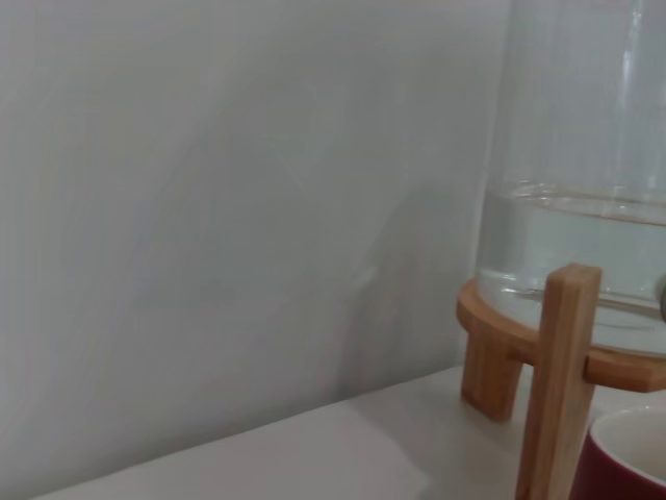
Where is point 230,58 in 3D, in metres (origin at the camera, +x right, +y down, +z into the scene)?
(-0.051, -0.103, 0.340)

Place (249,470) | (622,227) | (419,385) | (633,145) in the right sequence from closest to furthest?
(622,227)
(633,145)
(249,470)
(419,385)

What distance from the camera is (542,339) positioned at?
266 millimetres

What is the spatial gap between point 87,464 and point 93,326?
78 millimetres

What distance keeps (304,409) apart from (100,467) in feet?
0.442

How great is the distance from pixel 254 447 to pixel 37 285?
0.501 ft

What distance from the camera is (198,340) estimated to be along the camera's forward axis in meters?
0.369

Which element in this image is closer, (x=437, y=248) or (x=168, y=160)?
(x=168, y=160)

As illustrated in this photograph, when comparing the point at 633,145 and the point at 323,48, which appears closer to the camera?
the point at 633,145

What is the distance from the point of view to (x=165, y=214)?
339 mm

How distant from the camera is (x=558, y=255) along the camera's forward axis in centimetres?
29.0

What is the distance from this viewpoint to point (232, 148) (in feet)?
1.158

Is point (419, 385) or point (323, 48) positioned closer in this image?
point (323, 48)

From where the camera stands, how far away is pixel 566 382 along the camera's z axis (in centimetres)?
26.5

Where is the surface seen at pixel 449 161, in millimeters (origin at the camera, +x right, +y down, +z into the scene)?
(89, -65, 457)

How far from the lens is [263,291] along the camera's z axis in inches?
15.28

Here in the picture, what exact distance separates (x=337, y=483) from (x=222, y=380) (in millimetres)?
93

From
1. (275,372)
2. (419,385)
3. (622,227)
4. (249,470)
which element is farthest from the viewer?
(419,385)

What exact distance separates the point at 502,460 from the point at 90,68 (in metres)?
0.310

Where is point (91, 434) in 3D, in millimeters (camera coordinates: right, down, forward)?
(-126, 98, 343)

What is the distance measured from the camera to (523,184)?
33.7 cm

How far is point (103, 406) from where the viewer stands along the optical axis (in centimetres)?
34.4

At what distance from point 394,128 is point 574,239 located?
0.167 meters
